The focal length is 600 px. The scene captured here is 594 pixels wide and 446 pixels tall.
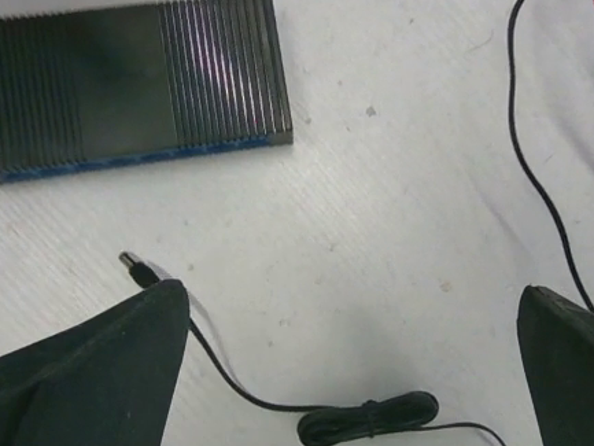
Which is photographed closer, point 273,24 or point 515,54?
point 273,24

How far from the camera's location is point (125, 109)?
261mm

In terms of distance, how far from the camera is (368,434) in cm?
26.7

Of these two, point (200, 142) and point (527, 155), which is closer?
point (200, 142)

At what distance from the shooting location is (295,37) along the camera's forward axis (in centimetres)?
29.3

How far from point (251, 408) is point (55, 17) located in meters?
0.192

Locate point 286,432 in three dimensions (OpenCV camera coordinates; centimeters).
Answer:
(-0.4, 9.8, 28.1)

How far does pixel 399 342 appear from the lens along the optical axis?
0.285 metres

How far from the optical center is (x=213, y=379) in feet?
0.923

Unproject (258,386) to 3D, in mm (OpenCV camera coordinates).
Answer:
(-17, 76, 282)

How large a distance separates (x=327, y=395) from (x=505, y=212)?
12.6 cm

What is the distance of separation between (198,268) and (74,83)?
9.6 centimetres

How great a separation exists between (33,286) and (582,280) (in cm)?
26.4

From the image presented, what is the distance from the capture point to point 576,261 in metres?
0.291

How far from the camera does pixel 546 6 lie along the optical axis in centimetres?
30.0

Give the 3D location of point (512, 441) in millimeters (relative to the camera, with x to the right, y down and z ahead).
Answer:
(107, 108, 284)

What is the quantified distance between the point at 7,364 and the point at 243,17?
0.204m

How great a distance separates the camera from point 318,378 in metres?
0.283

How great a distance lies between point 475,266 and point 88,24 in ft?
0.682

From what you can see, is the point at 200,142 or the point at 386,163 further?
the point at 386,163

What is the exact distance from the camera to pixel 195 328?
0.921ft
